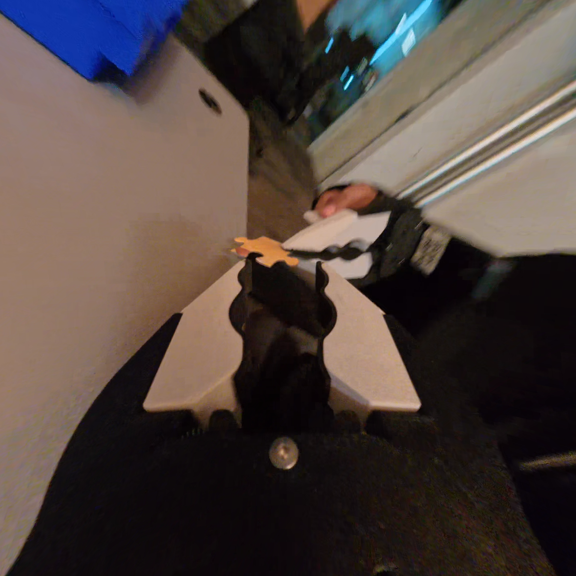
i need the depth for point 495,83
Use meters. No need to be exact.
2.13 m
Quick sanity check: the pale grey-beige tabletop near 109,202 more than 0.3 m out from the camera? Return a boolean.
false
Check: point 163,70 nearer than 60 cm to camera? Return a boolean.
true
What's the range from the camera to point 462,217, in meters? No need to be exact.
2.37 m
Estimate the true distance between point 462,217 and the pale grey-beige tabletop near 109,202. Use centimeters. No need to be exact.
294 cm
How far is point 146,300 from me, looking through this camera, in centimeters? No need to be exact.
14 cm
